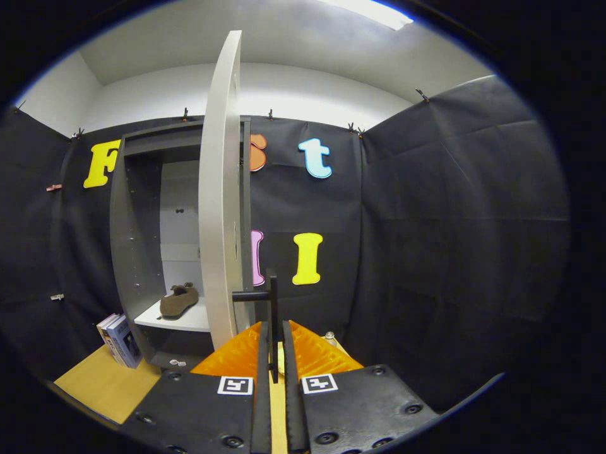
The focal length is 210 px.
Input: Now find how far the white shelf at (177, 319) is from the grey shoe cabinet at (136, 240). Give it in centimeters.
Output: Best guess: 30.3 cm.
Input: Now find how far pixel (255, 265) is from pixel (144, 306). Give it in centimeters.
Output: Best guess: 53.8 cm.
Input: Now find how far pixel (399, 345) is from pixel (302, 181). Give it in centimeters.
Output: Best guess: 105.7 cm.
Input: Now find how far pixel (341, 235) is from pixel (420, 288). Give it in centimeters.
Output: Best guess: 52.0 cm.
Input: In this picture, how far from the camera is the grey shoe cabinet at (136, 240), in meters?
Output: Its depth is about 0.477 m.
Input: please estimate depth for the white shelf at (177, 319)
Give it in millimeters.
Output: About 454 mm.
